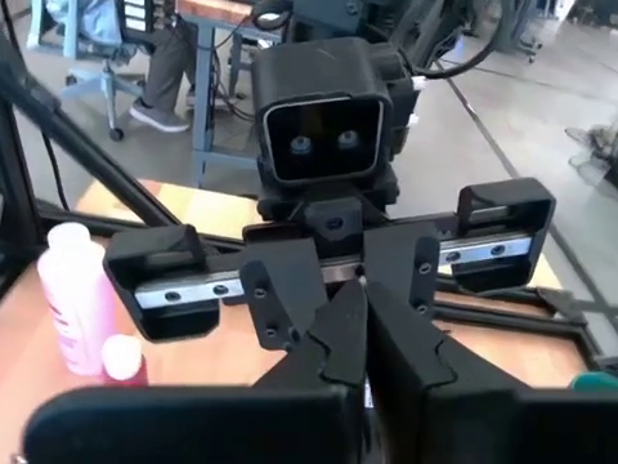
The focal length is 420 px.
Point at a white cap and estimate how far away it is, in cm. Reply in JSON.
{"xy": [121, 352], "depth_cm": 32.2}
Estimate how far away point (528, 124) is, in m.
3.822
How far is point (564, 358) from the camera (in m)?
0.556
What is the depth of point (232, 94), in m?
2.675
